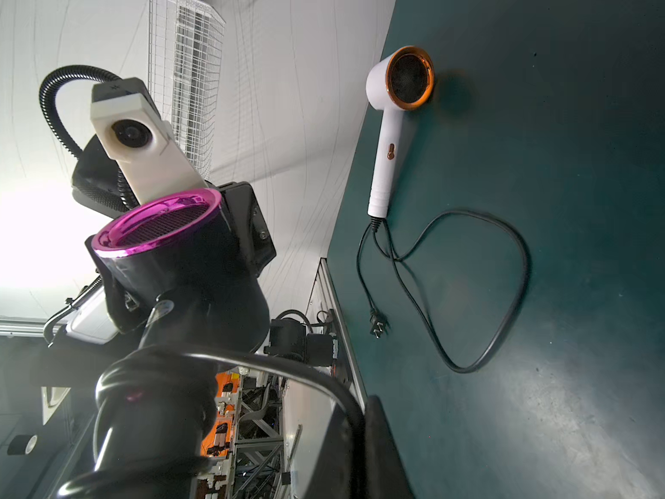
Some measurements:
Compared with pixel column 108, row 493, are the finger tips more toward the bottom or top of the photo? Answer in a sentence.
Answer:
The finger tips are nearer the top of the photo than pixel column 108, row 493.
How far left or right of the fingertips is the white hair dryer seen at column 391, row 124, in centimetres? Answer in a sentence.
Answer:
The lateral shift required before the jaws line up with the white hair dryer seen at column 391, row 124 is 5.5 cm to the right.
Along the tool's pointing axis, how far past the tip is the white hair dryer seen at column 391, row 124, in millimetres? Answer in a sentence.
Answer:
Moving straight along its axis, the tool tip reaches the level of the white hair dryer seen at column 391, row 124 after 436 mm.
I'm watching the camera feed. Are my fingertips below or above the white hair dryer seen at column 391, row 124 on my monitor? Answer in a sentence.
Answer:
The fingertips appear below the white hair dryer seen at column 391, row 124 in the photo.
